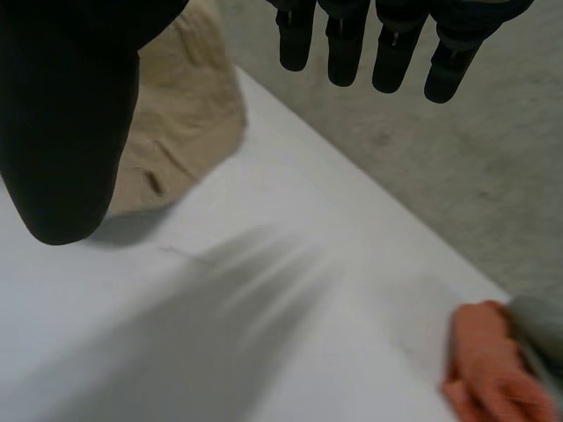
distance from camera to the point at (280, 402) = 8.2 inches
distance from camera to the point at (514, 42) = 21.1 inches
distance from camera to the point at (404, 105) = 24.8 inches
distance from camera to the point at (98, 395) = 6.4 inches
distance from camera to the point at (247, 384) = 8.1 inches
